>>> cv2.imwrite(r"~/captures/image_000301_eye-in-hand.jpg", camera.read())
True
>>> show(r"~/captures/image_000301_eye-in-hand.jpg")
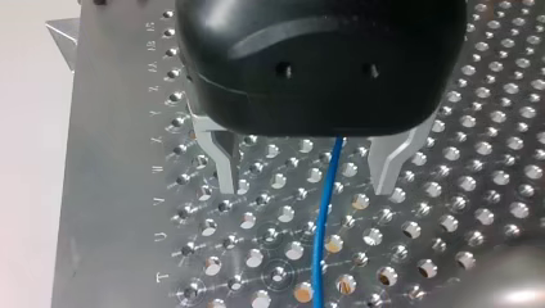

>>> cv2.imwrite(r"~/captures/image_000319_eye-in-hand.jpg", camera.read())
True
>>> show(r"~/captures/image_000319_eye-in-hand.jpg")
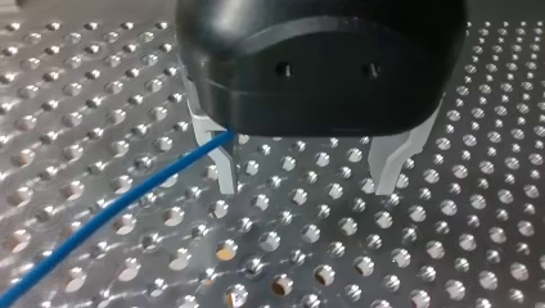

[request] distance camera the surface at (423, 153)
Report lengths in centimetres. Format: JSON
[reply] {"estimate_cm": 22.7}
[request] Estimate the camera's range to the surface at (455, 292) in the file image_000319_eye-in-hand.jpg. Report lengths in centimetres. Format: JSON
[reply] {"estimate_cm": 18.2}
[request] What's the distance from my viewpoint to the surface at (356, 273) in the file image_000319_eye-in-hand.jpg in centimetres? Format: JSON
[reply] {"estimate_cm": 17.8}
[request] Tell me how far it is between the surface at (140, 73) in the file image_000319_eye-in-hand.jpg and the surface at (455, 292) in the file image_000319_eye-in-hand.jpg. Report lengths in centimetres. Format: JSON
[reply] {"estimate_cm": 19.7}
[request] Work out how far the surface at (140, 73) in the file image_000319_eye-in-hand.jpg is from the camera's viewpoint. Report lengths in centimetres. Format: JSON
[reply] {"estimate_cm": 21.8}
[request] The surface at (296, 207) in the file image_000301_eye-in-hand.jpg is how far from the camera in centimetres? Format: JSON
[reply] {"estimate_cm": 20.4}
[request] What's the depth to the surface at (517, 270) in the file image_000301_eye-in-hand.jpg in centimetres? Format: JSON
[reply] {"estimate_cm": 18.8}
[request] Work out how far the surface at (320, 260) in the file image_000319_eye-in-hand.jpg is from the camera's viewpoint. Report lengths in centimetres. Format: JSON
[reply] {"estimate_cm": 17.8}
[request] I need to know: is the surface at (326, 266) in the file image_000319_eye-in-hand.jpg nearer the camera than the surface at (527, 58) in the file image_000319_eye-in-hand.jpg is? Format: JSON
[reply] {"estimate": true}
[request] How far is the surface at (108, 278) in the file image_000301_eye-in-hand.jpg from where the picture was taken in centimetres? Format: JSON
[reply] {"estimate_cm": 18.3}
